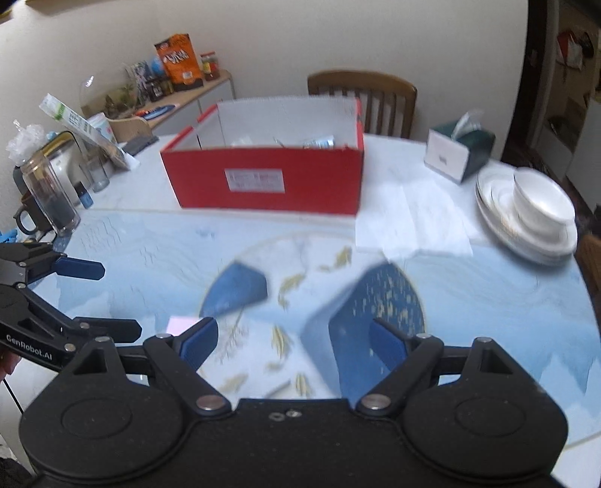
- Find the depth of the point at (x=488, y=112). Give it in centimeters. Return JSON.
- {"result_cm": 88.4}
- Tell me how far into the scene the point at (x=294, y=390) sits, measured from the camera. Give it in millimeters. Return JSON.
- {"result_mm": 238}
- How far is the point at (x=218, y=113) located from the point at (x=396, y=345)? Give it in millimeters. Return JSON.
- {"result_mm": 543}
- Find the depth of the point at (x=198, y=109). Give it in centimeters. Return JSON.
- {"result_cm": 89.8}
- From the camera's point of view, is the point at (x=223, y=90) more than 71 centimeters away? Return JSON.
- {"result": true}
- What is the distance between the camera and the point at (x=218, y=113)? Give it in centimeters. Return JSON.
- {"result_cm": 49.5}
